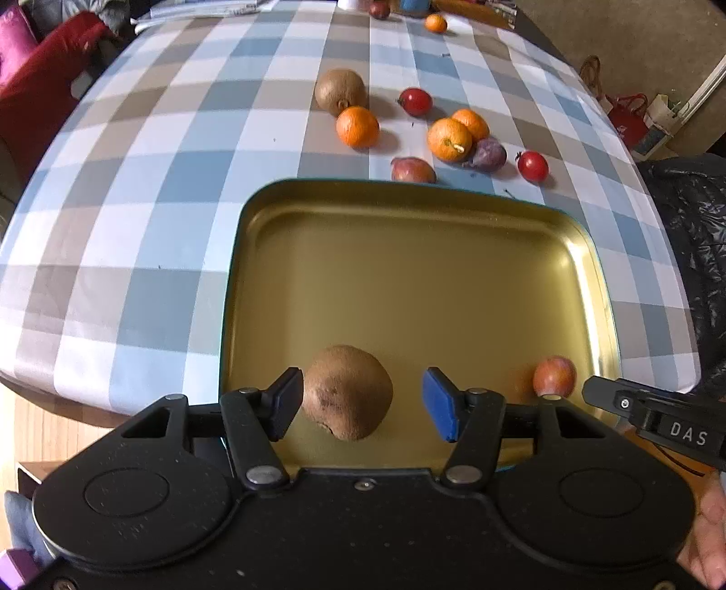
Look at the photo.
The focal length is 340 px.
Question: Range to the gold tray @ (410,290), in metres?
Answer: The depth is 0.253 m.

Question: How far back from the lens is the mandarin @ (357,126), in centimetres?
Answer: Roughly 27.1 cm from the viewpoint.

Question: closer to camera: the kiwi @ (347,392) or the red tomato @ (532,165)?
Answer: The kiwi, it seems.

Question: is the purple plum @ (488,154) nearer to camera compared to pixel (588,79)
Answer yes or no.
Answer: Yes.

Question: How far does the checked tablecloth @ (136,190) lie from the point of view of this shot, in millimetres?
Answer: Maybe 250 mm.

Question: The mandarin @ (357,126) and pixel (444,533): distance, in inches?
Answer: It's about 11.6 in.

